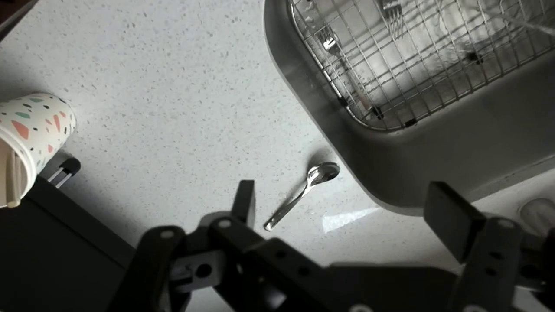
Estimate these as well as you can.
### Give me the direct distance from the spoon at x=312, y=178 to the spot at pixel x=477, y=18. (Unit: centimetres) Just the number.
40.4

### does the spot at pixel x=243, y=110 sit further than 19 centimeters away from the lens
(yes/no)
Yes

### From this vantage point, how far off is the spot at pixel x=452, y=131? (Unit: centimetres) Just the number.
56.9

